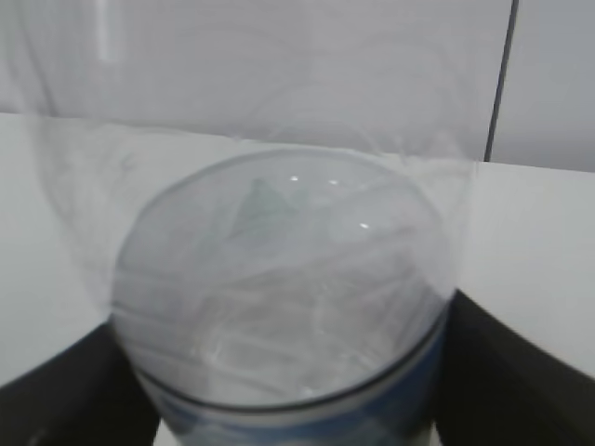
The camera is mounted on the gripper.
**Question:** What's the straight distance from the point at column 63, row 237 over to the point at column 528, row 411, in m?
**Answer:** 0.303 meters.

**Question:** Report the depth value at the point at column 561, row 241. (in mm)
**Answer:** 253 millimeters.

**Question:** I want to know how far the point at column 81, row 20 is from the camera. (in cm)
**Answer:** 37.1 centimeters.

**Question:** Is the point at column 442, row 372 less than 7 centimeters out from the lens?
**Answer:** No.

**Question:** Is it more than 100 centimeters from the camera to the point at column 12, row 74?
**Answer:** No.

